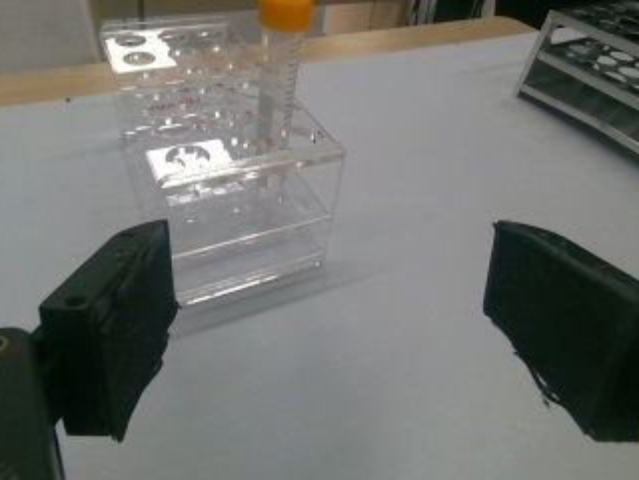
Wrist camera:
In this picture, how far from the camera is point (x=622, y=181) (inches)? Estimated at 13.0 inches.
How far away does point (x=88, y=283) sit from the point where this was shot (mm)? It's 68 millimeters away.
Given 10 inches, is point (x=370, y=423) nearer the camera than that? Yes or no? yes
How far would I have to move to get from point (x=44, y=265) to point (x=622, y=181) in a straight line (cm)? Best guess: 38.2 centimeters.
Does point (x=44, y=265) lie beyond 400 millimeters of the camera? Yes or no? no
